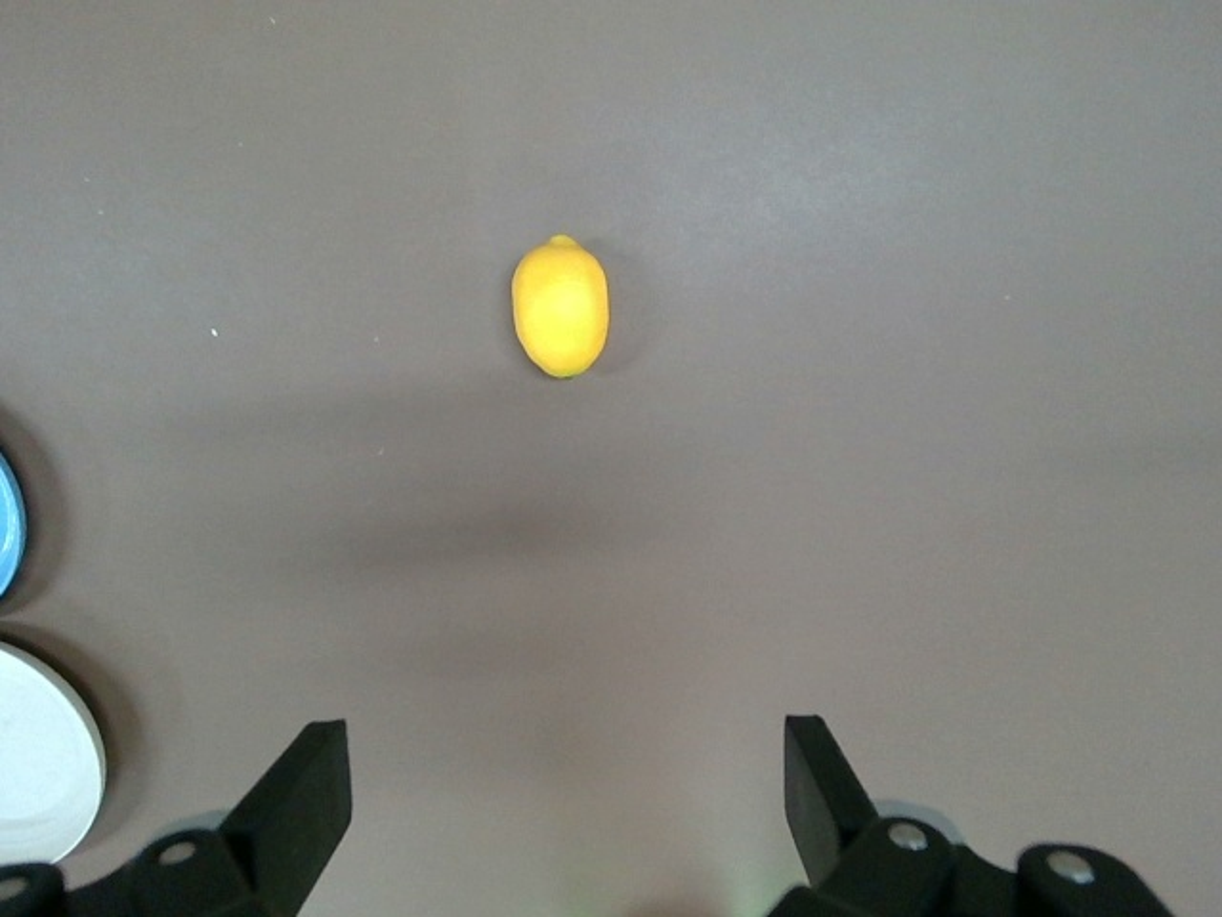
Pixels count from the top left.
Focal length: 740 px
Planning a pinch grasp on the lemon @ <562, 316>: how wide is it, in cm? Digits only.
5.9

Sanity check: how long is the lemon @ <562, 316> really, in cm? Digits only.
9.1

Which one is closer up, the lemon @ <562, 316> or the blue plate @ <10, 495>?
lemon

